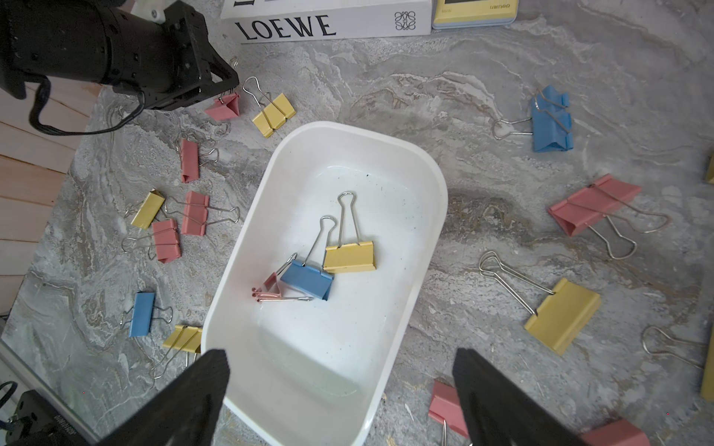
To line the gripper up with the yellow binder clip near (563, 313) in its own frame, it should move 17 cm right and 6 cm down.
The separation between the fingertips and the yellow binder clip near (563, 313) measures 20 cm.
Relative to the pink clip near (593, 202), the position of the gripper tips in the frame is lower.
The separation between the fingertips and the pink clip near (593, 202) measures 24 cm.
